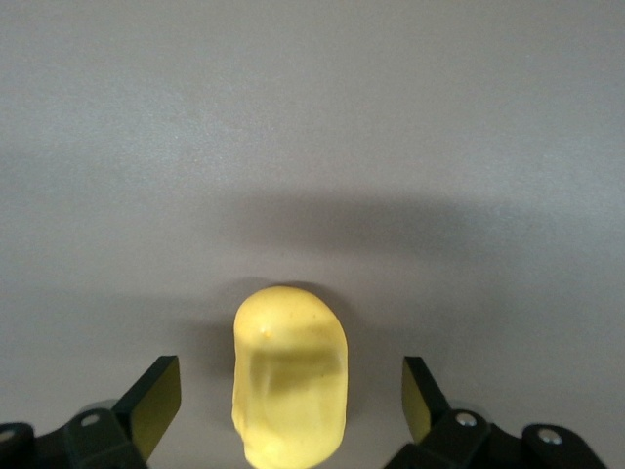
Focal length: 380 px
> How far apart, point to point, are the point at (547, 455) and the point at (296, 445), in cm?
9.7
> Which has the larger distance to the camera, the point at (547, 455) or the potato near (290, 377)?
potato near (290, 377)
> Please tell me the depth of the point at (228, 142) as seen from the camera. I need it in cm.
18.3
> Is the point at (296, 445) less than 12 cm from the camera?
No.
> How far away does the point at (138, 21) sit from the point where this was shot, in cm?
17.4
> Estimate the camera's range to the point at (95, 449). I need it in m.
0.093
